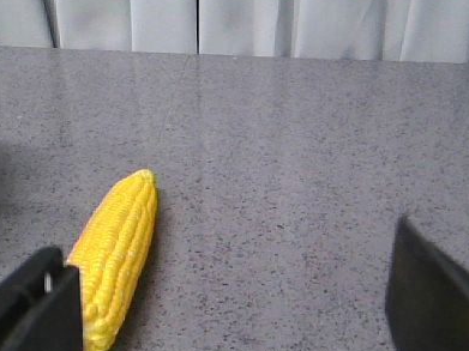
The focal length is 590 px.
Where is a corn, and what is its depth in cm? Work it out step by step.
Position in the image: (109, 250)
Endpoints: (73, 248), (139, 272)
Apparent size = sqrt((139 - 73)^2 + (272 - 248)^2) = 70 px
Physical size: about 4.4 cm
Distance from the camera = focal length * physical size / apparent size = 590 * 4.4 / 70 = 37.1 cm
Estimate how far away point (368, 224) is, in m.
0.47
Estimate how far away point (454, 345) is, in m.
0.09
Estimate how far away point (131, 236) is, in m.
0.40
